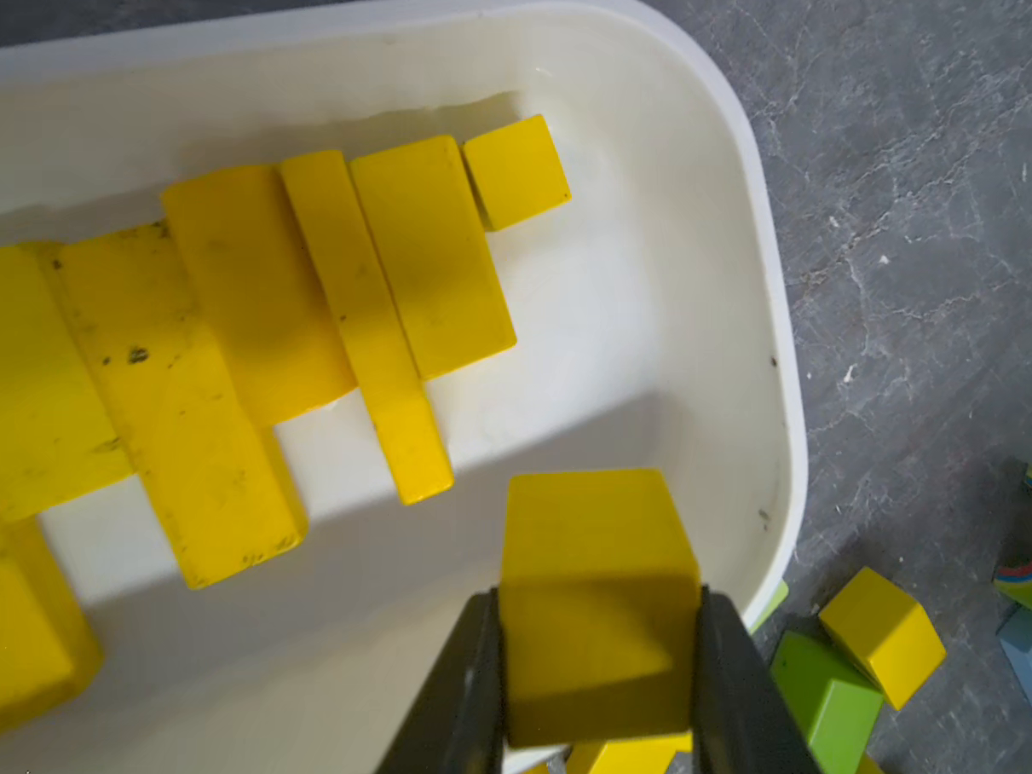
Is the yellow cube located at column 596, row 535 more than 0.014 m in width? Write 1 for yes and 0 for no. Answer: 1
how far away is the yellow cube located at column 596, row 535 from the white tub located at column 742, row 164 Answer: 9.1 cm.
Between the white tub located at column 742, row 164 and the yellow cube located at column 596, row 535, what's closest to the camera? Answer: The yellow cube.
